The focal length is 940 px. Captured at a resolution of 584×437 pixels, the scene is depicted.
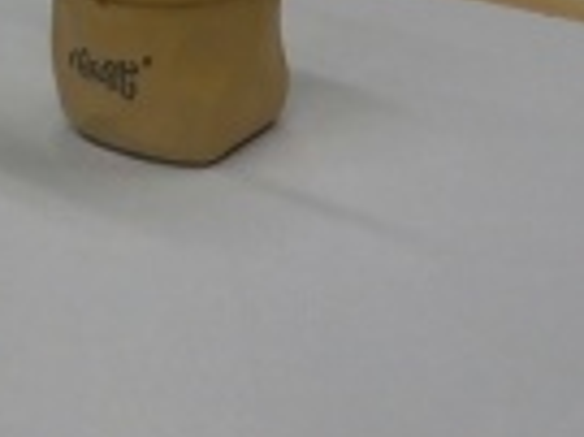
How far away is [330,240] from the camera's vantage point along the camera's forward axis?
288 millimetres

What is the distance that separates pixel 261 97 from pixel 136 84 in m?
0.045

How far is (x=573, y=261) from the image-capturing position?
0.273m

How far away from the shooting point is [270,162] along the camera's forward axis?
33.2 cm

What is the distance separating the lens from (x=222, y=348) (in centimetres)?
24.4

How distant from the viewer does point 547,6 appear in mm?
511

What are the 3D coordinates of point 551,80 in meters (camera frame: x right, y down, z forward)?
(0.108, -0.057, 0.387)

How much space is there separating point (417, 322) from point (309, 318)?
0.029m

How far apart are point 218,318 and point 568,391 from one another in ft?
0.307

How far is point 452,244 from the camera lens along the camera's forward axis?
11.17 inches

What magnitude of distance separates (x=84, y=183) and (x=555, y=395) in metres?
0.174

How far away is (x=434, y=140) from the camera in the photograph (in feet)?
1.122

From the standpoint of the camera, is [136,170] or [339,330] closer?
[339,330]

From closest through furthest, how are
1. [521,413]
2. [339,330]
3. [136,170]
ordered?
[521,413] < [339,330] < [136,170]

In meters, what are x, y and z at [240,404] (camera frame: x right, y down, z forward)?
(-0.012, 0.045, 0.226)

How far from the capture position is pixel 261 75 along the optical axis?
330 millimetres

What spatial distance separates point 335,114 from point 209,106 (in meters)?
0.063

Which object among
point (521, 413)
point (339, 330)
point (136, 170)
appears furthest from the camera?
point (136, 170)

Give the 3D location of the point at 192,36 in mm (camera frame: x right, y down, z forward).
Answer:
(-31, -58, 306)

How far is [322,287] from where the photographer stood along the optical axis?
10.51 inches

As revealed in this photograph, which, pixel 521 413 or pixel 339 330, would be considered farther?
pixel 339 330

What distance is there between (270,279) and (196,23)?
0.294ft
